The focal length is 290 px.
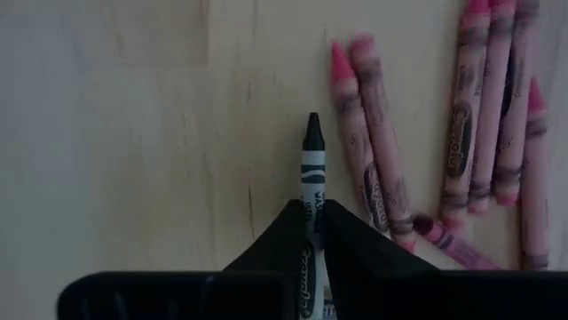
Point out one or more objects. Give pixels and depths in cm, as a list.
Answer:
- grey crayon [311, 169]: 9.8 cm

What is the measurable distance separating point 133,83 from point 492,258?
16.3 centimetres

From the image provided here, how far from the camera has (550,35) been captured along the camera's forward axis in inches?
4.40

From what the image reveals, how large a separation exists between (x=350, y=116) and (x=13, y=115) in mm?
110

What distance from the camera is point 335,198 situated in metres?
0.112

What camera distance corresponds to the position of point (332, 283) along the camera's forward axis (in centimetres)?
9.0

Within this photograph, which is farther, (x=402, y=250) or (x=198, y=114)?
(x=198, y=114)

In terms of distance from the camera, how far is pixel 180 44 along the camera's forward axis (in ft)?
0.309

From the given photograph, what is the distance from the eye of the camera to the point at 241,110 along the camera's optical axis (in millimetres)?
101

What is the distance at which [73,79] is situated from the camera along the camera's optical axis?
92 mm

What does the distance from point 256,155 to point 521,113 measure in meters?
0.103

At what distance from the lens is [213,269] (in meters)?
0.111

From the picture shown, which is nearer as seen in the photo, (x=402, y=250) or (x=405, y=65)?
(x=402, y=250)

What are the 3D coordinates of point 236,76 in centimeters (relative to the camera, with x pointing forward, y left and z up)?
(9.9, 1.7, 2.9)

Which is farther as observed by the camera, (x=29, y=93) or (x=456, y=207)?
(x=456, y=207)

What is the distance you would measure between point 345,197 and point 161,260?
0.074 m

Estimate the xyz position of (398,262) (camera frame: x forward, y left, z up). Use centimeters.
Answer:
(6.2, -2.4, -2.2)

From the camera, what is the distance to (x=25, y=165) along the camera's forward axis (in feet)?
0.310
